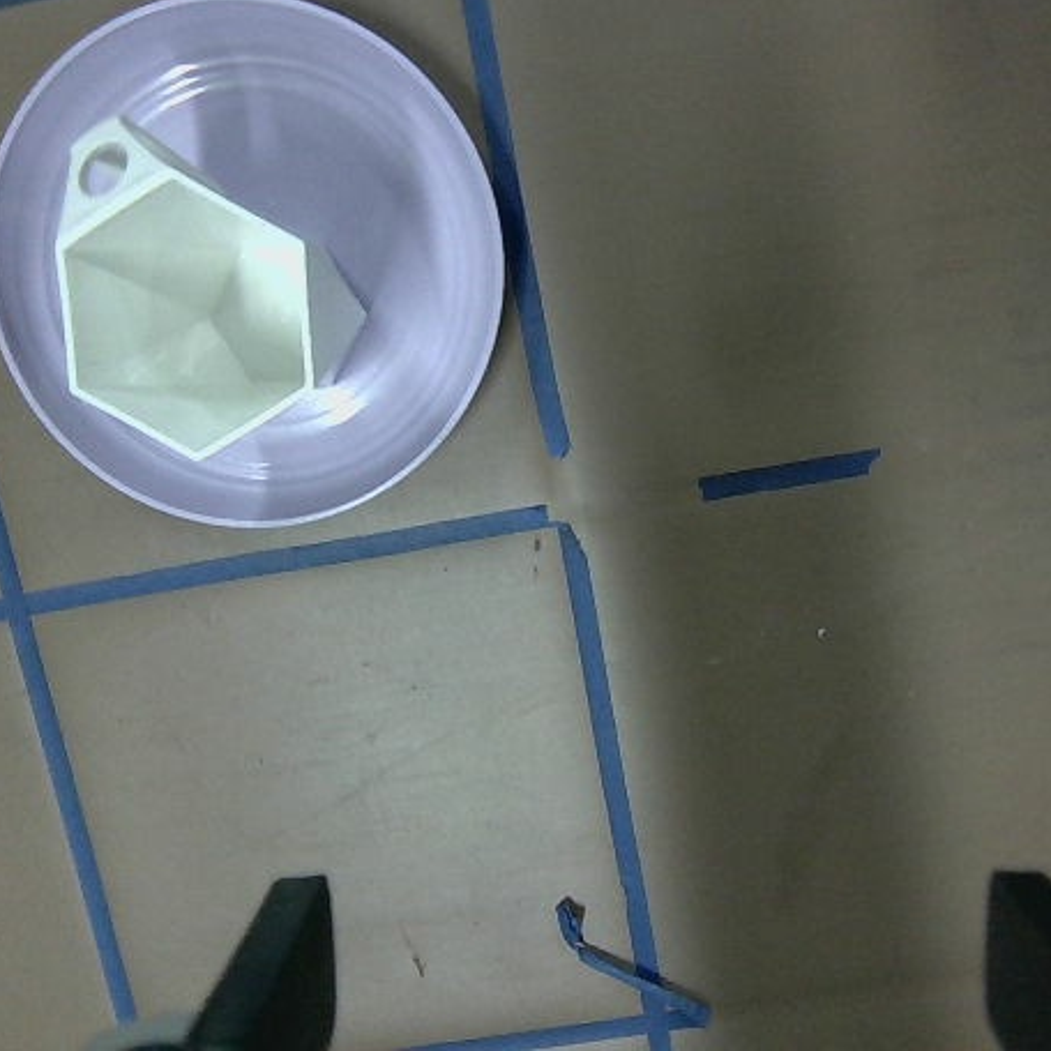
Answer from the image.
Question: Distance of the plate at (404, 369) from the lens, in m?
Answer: 0.429 m

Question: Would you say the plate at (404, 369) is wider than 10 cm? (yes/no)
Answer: yes

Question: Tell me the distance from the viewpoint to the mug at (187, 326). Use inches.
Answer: 16.1 in

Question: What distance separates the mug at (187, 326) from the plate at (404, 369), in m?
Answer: 0.083 m

